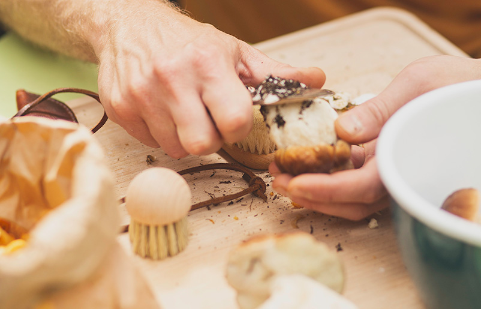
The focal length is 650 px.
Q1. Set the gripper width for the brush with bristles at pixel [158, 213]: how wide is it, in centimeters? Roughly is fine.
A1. 5 centimeters

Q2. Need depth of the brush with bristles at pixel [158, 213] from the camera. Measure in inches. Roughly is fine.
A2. 19 inches

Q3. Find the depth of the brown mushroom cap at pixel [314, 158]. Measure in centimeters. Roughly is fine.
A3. 50 centimeters

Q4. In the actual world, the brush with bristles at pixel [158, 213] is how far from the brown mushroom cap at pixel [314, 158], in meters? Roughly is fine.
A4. 0.13 meters

